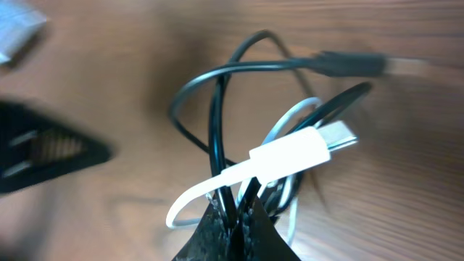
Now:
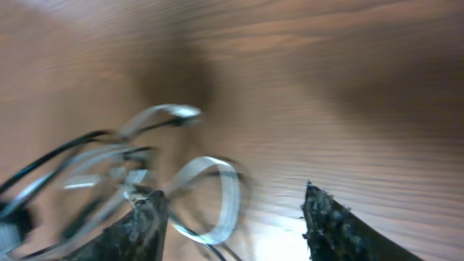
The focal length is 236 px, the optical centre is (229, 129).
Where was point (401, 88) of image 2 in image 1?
[415, 142]
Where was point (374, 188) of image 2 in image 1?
[369, 226]
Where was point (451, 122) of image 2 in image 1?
[453, 185]
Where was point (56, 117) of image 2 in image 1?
[65, 75]
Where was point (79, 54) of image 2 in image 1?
[106, 20]
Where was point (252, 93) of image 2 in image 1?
[275, 108]
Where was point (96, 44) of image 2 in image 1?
[127, 17]
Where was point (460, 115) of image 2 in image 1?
[462, 181]
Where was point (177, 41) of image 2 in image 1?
[213, 39]
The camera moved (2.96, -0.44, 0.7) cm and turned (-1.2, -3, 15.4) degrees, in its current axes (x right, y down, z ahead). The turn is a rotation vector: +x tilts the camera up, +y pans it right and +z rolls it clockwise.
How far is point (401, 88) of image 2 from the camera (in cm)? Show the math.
Match in image 1: (415, 142)
Lens distortion: small
Corrected for the turn = (415, 142) rotated by (1.2, 3, -15.4) degrees = (432, 84)
Parallax in x = 432 - 401 = 31 px
Pixels from centre = 432 - 229 = 203 px
Depth = (focal length * move right - pixels from centre * move ahead) / parallax = (236 * 2.96 - 203 * 0.7) / 31 = (698.56 - 142.1) / 31 = 556.46 / 31 = 18.0 cm
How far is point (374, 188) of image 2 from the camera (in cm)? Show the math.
Match in image 1: (369, 226)
Lens distortion: small
Corrected for the turn = (369, 226) rotated by (1.2, 3, -15.4) degrees = (406, 180)
Parallax in x = 406 - 374 = 32 px
Pixels from centre = 406 - 229 = 177 px
Depth = (focal length * move right - pixels from centre * move ahead) / parallax = (236 * 2.96 - 177 * 0.7) / 32 = (698.56 - 123.9) / 32 = 574.66 / 32 = 18.0 cm
